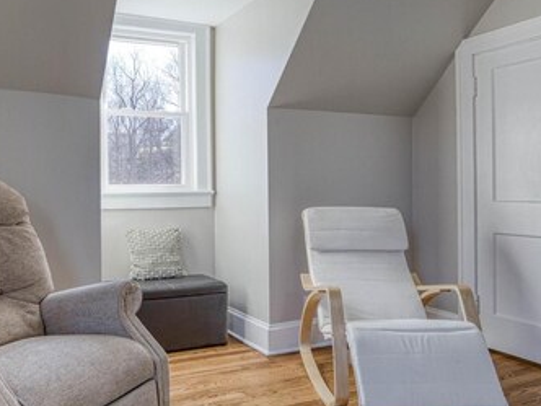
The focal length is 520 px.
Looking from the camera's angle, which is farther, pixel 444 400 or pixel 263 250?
pixel 263 250

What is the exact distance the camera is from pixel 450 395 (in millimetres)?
2097

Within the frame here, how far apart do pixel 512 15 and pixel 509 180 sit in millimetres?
929

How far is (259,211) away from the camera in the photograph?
3177 mm

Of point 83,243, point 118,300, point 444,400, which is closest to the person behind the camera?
point 118,300

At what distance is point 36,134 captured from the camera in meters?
2.45

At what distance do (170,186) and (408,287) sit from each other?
165 centimetres

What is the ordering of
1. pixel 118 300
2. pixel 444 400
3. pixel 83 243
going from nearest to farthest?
pixel 118 300
pixel 444 400
pixel 83 243

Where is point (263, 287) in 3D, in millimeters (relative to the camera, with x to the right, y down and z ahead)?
(-59, 513, 3173)

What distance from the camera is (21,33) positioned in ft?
7.23

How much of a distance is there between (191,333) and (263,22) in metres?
1.93

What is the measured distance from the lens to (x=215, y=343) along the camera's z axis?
10.5ft

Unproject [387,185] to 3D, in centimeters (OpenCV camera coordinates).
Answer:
(76, -12, 364)

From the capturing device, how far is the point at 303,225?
316cm

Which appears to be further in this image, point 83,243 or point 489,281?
point 489,281

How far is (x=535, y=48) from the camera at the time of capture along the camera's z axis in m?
3.01

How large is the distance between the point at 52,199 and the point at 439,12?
2.41 metres

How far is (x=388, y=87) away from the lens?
3.43 meters

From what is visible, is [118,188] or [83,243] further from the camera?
[118,188]

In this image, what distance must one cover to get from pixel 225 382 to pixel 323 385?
0.50 meters

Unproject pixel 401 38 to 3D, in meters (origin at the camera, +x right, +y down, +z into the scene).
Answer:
(0.75, -0.97, 3.16)

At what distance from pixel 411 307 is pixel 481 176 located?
1068 mm

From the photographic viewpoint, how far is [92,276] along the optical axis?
2628 mm
